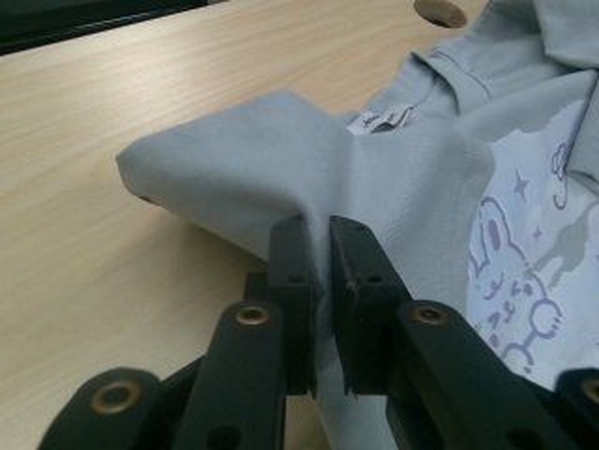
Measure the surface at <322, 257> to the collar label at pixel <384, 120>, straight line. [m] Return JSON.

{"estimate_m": 0.169}

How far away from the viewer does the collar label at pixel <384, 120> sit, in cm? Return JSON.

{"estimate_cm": 25.1}

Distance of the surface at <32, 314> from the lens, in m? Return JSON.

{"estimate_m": 0.159}

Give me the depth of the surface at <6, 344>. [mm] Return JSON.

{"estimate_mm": 151}

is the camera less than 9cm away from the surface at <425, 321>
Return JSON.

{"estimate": true}

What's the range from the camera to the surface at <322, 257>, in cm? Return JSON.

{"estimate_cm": 10.6}

